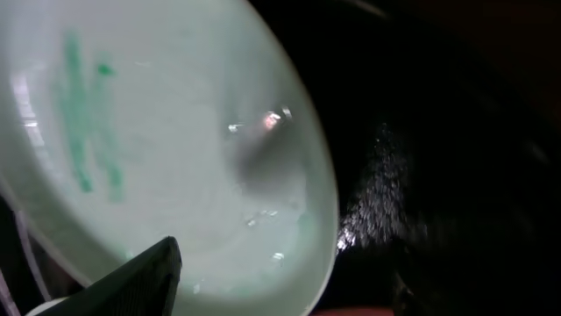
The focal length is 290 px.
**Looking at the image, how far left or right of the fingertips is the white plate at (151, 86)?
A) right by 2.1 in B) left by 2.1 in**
B) left by 2.1 in

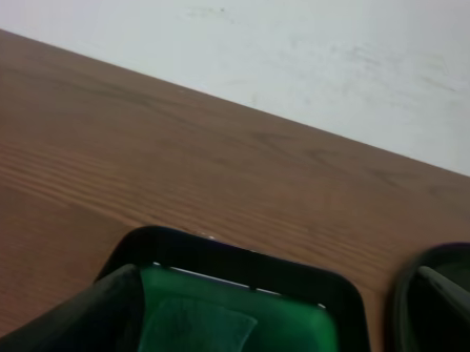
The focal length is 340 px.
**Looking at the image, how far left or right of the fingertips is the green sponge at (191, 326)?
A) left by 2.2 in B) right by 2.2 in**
A) left by 2.2 in

